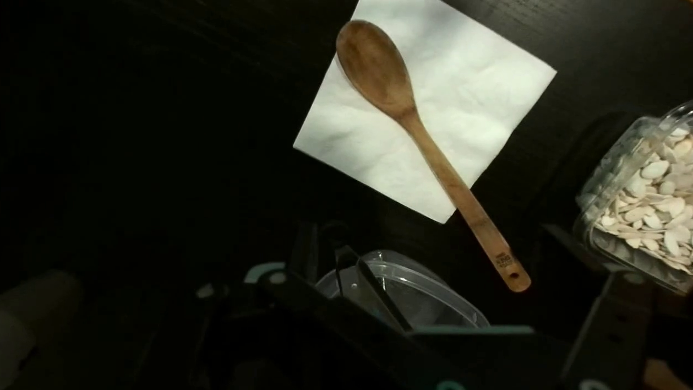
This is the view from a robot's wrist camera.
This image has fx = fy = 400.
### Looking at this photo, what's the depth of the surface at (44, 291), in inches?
17.1

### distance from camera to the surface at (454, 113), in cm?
35.0

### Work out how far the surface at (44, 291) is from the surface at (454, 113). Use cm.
46.1

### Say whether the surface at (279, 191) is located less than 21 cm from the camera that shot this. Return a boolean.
false

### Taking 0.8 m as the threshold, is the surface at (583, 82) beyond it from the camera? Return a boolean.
false

